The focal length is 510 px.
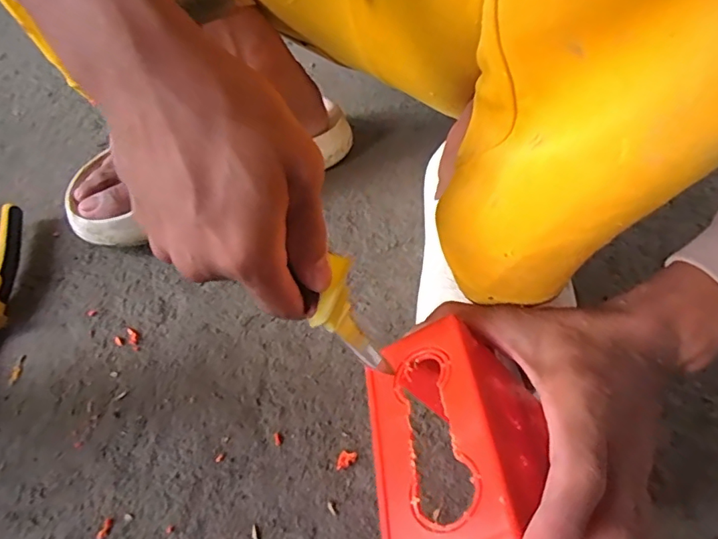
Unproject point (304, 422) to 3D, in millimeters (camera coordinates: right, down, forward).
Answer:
(-38, 106, 351)

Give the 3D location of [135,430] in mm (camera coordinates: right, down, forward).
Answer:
(-153, 110, 341)

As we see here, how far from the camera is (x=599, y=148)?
0.149 m

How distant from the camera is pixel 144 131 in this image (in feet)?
0.609

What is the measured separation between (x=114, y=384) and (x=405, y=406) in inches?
9.07

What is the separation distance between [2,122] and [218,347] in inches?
15.65

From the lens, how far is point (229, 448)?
0.337 metres

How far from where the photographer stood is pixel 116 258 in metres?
0.423

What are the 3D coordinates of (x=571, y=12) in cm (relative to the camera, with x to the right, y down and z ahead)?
(6.1, -7.4, 14.7)

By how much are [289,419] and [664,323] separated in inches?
9.21

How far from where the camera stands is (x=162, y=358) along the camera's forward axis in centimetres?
37.4

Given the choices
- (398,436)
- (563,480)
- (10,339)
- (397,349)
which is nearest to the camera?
(563,480)

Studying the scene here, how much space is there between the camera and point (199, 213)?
0.187 meters

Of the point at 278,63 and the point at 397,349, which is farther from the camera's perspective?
the point at 278,63

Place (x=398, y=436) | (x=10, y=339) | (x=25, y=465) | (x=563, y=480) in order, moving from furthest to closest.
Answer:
1. (x=10, y=339)
2. (x=25, y=465)
3. (x=398, y=436)
4. (x=563, y=480)

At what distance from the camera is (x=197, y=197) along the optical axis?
18.6cm

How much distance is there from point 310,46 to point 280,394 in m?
0.304

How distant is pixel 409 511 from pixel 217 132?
0.551 ft

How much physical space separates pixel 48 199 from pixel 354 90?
1.124 ft

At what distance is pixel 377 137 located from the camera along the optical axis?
525mm

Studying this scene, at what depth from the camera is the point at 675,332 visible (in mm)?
261

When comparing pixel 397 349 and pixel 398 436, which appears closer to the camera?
pixel 398 436
